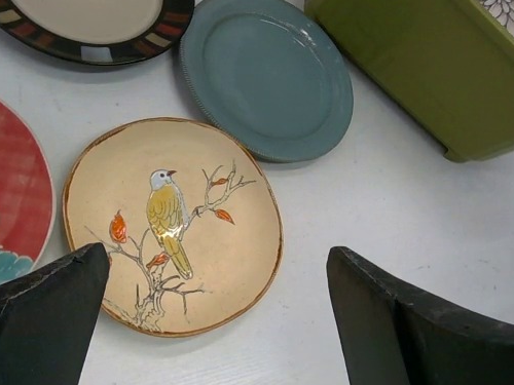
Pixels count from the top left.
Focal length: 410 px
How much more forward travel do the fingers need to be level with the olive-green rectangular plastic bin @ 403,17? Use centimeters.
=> 35.4 centimeters or so.
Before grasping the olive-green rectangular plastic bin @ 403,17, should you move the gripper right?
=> yes
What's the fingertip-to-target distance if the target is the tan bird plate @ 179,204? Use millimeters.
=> roughly 230 millimeters
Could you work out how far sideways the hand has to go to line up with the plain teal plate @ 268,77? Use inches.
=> For the plain teal plate @ 268,77: 1.9 inches right.
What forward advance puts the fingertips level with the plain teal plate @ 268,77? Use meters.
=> About 0.330 meters, forward only.
